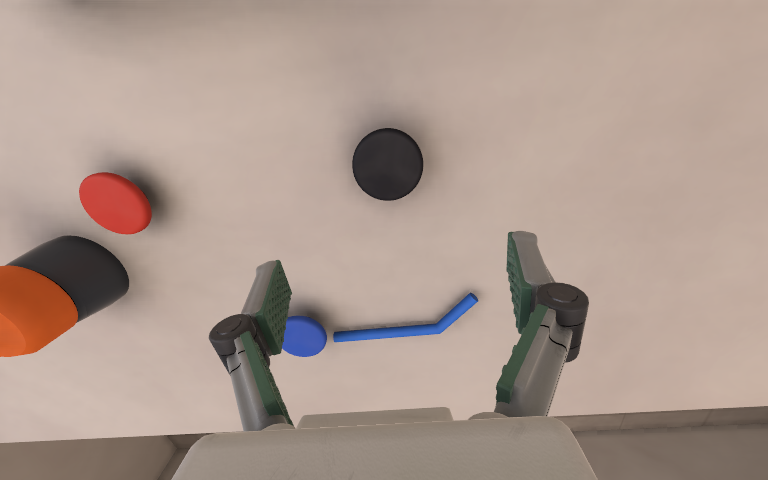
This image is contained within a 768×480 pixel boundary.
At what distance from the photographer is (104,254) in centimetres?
28.7

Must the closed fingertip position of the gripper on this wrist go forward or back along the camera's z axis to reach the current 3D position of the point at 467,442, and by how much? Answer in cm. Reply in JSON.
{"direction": "back", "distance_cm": 10.8}

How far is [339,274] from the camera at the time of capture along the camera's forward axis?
29.4cm

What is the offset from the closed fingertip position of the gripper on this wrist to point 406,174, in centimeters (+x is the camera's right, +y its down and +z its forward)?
(1.3, -6.6, 6.0)

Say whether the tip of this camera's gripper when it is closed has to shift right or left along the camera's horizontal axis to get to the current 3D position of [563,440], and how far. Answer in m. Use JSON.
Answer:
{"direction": "right", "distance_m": 0.026}

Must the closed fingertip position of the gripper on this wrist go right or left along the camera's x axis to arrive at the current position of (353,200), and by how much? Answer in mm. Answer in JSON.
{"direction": "left", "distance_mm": 33}

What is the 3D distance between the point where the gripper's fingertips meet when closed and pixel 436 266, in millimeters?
137

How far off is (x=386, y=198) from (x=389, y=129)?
0.05 m

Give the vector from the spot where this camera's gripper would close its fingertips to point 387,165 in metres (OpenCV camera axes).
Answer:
(-0.002, -0.073, 0.057)

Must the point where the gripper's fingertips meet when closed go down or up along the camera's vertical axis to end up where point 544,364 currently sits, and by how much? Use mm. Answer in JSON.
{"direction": "down", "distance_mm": 22}

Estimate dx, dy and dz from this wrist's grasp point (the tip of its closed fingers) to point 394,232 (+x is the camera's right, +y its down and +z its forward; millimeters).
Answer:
(6, -22, 112)

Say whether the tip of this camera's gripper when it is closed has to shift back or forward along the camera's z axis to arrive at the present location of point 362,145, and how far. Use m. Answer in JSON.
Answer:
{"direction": "forward", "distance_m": 0.052}

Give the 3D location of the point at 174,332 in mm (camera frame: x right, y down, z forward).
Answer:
(-257, 113, 341)

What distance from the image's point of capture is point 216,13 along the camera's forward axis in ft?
0.65

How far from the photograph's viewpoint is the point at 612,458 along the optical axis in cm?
155.3

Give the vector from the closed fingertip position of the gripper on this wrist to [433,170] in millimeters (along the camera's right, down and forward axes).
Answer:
(38, -75, 84)

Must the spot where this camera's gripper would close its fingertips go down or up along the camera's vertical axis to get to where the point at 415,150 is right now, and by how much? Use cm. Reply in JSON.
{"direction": "up", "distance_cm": 8.2}

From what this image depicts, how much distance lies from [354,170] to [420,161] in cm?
5.2

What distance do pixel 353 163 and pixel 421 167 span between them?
53 mm

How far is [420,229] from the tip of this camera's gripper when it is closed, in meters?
0.12
